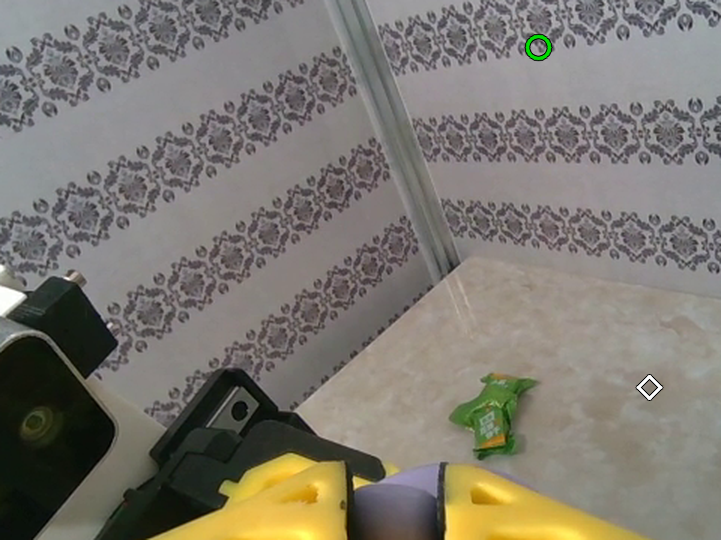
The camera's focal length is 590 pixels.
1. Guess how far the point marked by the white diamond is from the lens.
577 mm
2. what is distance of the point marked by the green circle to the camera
638 mm
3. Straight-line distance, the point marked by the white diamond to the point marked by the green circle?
382 mm
